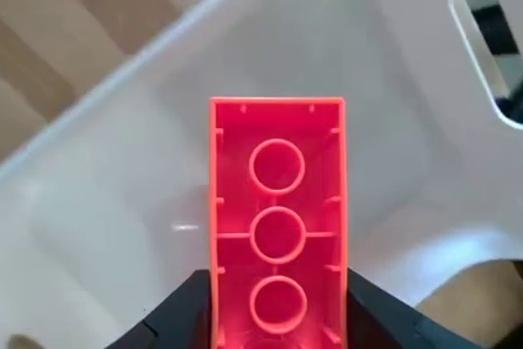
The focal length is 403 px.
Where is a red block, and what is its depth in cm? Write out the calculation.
Position in the image: (276, 230)
Opposite edges: (210, 238), (344, 237)
Apparent span = √((344 − 210)² + (238 − 237)²) = 134 px
Actual span ≈ 3.0 cm
Distance from the camera = focal length × actual span ÷ apparent span = 403 × 3.0 ÷ 134 = 9.0 cm
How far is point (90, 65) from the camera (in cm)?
16.9
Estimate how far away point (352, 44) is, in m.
0.182
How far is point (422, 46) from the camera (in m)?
0.162
